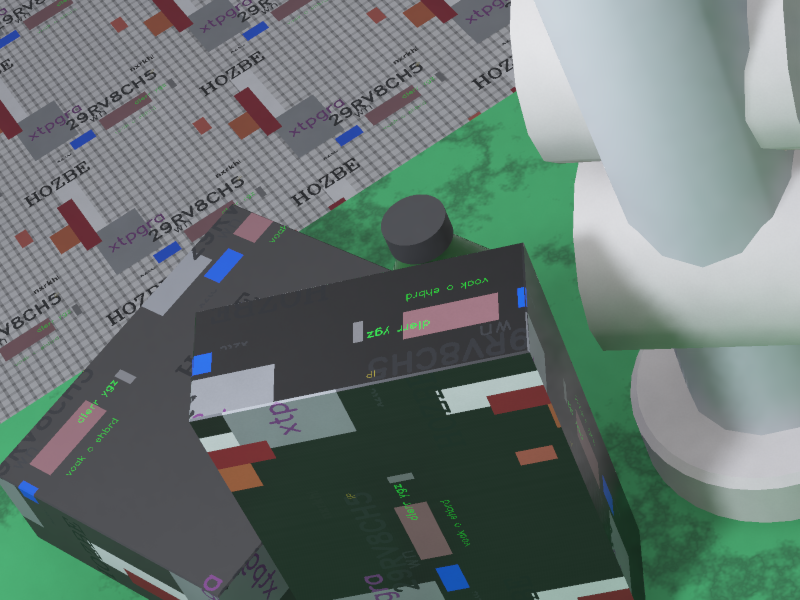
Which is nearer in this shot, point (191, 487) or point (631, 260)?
point (631, 260)

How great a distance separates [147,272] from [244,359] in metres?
1.631

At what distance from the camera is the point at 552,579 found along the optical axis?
3.655 ft

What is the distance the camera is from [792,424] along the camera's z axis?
1155mm

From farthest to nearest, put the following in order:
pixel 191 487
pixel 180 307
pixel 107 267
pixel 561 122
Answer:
pixel 107 267
pixel 180 307
pixel 191 487
pixel 561 122

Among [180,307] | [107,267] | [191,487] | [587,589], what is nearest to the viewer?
[587,589]

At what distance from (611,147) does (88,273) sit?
5.642ft

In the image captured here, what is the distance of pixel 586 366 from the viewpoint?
1.266 meters

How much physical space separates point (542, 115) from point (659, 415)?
21.7 cm

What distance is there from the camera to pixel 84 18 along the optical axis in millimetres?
2969

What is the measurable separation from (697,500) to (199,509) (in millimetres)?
242

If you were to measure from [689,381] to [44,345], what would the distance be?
155.7 cm

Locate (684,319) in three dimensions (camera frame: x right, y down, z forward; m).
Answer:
(0.125, 0.009, 1.084)

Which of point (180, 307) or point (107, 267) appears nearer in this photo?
point (180, 307)

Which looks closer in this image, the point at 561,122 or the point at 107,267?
the point at 561,122

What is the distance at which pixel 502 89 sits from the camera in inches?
105.14

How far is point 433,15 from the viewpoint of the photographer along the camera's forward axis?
278.2 centimetres

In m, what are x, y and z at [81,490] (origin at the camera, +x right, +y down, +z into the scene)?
(-0.160, 0.096, 1.234)

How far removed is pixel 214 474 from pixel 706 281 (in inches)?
11.19

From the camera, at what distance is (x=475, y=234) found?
4.427 feet

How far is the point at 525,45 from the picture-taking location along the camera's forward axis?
40.04 inches

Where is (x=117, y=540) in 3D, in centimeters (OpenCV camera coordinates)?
(-13.9, 11.8, 120.6)

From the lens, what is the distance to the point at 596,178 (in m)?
1.087
